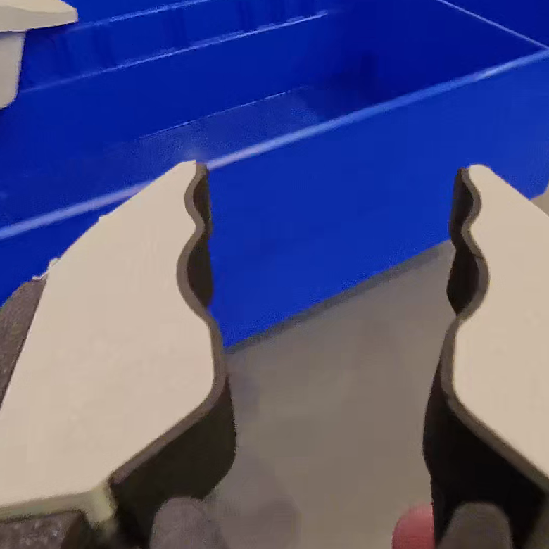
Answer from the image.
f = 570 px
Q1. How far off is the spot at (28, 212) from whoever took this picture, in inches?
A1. 13 in

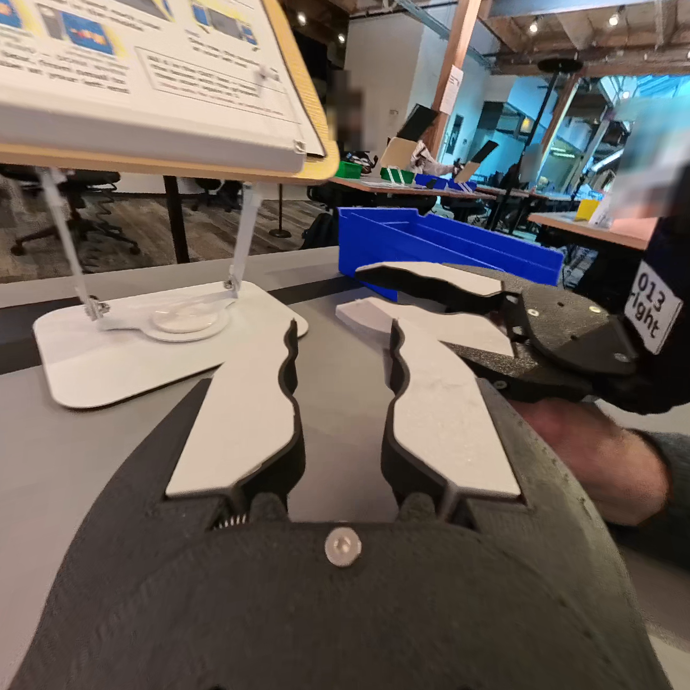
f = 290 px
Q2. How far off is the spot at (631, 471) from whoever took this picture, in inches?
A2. 6 in

